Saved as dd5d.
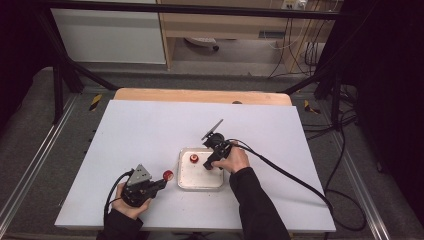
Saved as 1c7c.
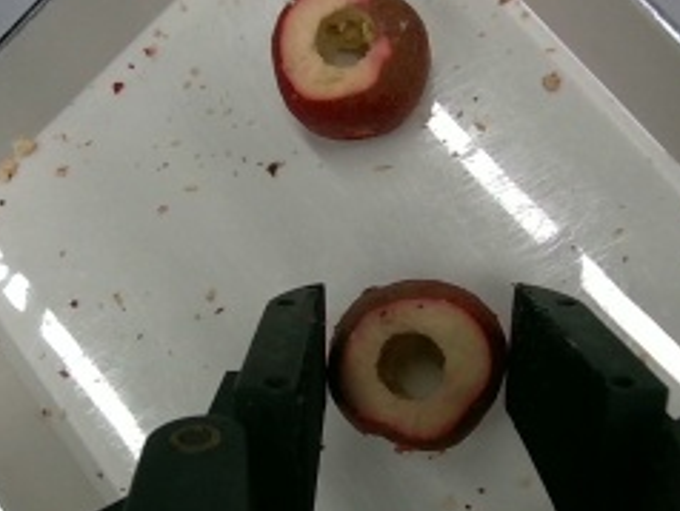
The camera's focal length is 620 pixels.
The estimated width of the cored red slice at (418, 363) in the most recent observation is 2.4 cm.
